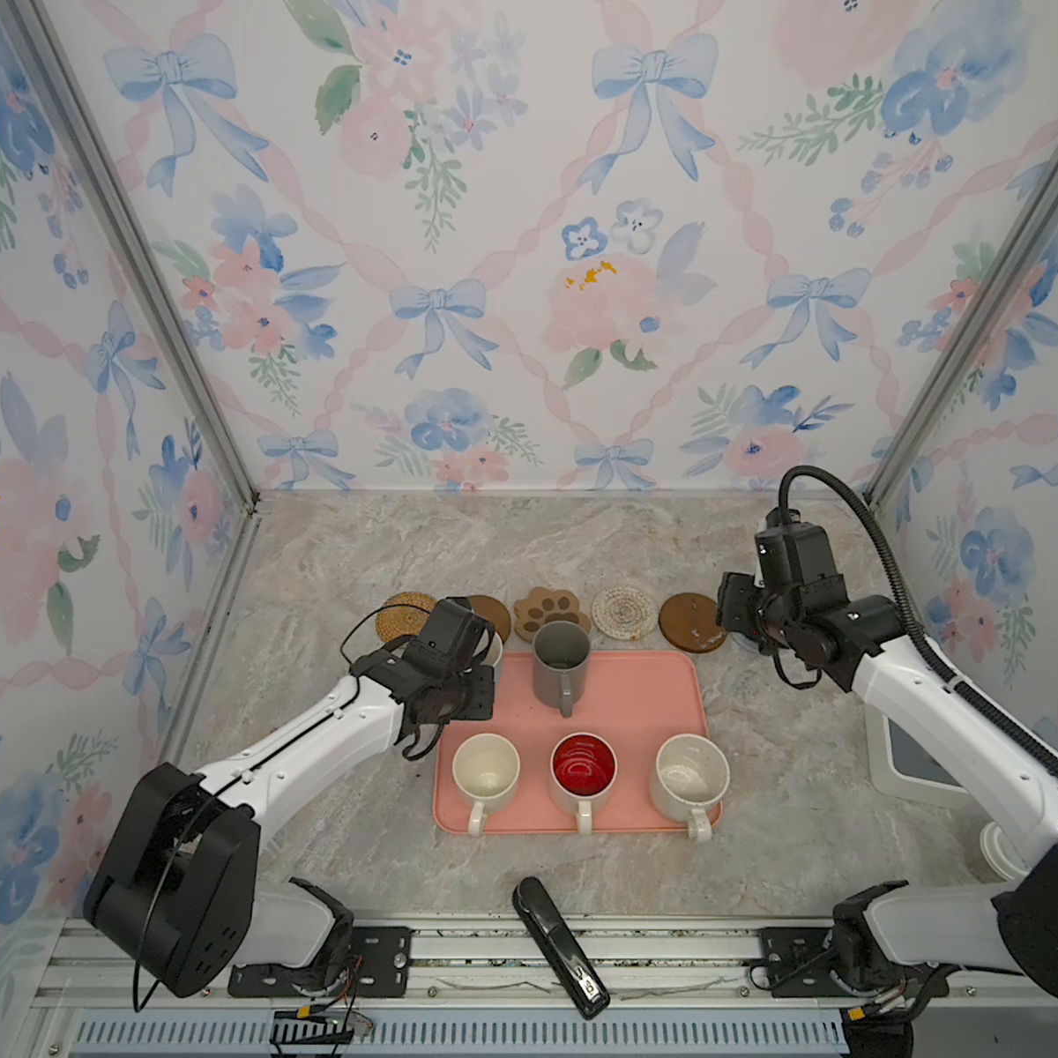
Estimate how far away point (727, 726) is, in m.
0.945
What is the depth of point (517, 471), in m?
1.230
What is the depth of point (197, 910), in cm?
41.6
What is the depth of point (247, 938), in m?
0.518
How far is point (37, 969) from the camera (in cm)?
75.0
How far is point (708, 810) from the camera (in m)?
0.781
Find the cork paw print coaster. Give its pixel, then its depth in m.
(533, 611), 1.063 m
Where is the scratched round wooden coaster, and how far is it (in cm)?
(690, 621), 105.0 cm
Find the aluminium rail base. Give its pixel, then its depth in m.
(413, 973), 0.756 m
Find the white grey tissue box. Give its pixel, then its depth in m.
(894, 756), 0.852 m
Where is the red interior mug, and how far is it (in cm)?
(584, 765), 88.3 cm
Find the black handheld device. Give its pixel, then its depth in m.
(557, 940), 0.730 m
